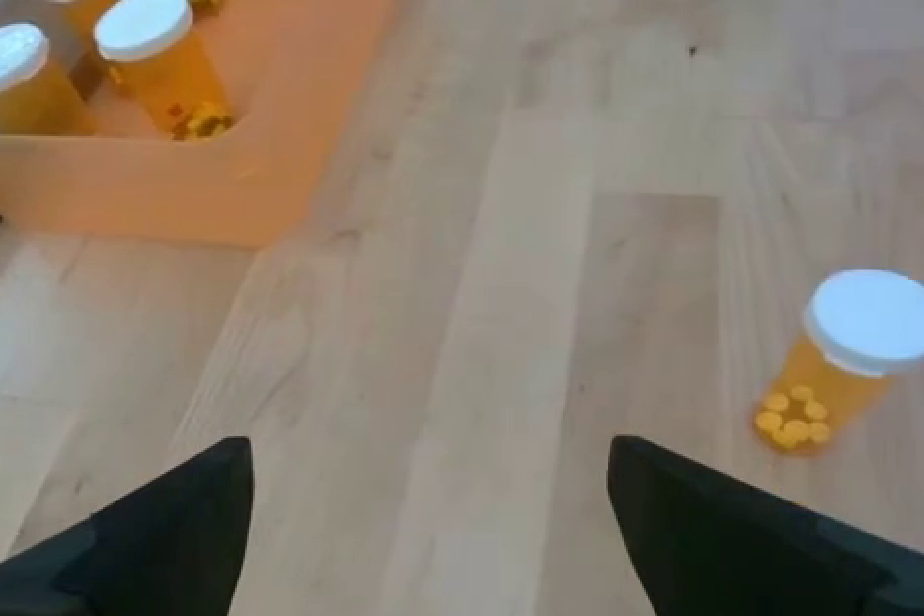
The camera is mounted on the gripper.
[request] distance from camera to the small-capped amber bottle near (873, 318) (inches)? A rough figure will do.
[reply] It's roughly 6 in from the lens.
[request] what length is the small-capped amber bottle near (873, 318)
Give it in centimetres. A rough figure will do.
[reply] About 6 cm.
